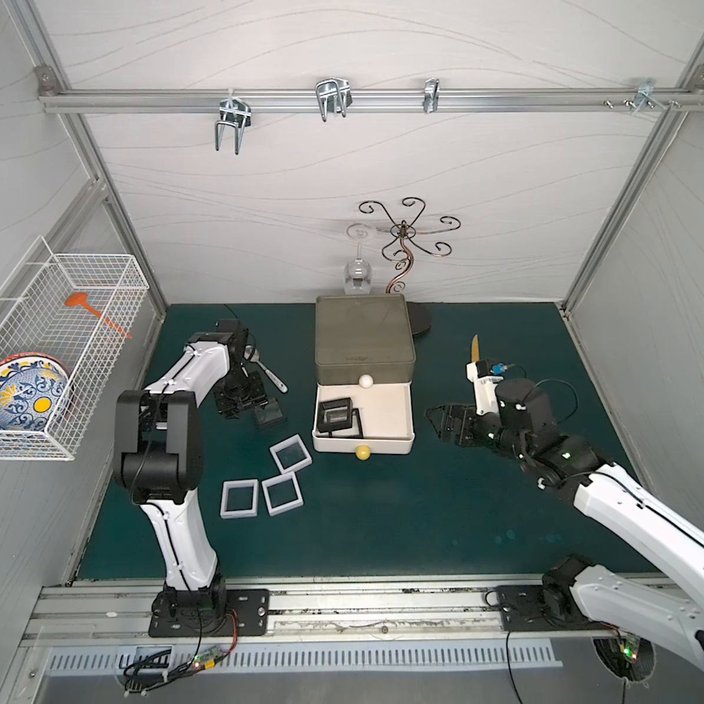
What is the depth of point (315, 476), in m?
0.92
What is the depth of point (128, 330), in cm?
75.3
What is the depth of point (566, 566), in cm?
68.2
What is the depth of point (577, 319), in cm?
126.9
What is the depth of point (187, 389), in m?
0.56
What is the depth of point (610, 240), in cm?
107.3
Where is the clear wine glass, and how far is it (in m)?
(358, 277), 0.989 m
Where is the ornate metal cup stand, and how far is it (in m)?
(404, 233), 0.946 m
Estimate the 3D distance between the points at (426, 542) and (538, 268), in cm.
77.4
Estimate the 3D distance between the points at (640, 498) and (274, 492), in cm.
64.0
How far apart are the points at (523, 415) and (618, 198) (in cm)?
72.7
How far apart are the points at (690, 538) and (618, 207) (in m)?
0.81
